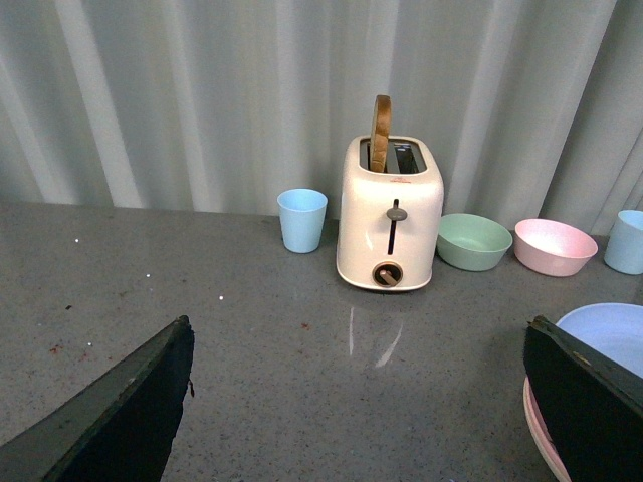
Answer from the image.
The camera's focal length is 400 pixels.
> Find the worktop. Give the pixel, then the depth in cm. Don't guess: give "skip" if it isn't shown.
(x=261, y=331), 49.4 cm
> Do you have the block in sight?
No
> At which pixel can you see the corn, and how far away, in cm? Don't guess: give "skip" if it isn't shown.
skip
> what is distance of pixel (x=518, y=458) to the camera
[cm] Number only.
36.3
